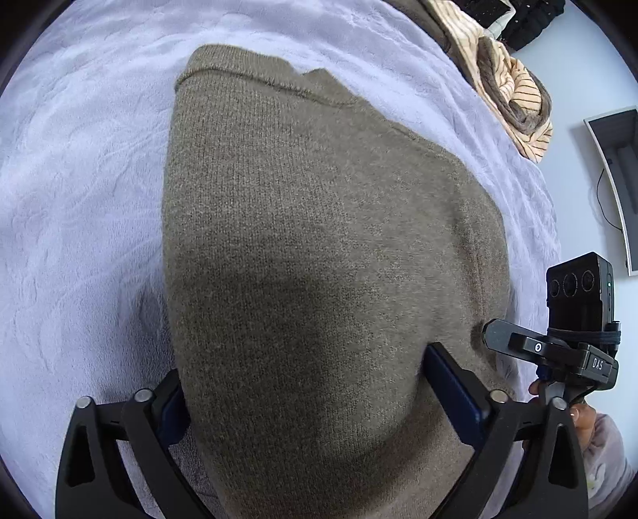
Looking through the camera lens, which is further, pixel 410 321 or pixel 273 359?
pixel 410 321

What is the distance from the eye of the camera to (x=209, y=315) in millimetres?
69

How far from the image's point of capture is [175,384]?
73 millimetres

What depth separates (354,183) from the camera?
0.106 metres

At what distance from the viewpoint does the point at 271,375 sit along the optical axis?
0.073m

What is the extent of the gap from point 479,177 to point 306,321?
0.797 ft

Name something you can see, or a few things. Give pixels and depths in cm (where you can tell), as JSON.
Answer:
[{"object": "striped garment", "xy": [514, 96]}, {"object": "sweater", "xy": [319, 248], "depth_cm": 8.8}, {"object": "pale lilac bed", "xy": [79, 200]}]

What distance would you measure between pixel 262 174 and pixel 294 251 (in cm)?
3.1

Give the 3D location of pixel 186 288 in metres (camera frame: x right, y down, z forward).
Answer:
(-0.041, 0.005, 0.069)

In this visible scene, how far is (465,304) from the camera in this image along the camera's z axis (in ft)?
0.451

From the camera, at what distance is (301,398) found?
0.246 ft

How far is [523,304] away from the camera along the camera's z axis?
9.43 inches

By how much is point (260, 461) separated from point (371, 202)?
0.115m

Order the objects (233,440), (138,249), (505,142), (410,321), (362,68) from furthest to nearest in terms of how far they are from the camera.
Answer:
(505,142) > (362,68) > (410,321) > (138,249) > (233,440)

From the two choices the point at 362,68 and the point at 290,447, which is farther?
the point at 362,68

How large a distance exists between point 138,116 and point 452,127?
26.4 centimetres

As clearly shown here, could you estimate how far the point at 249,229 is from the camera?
0.077 metres

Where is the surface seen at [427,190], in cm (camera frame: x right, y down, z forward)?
(6.7, -5.1, 13.7)
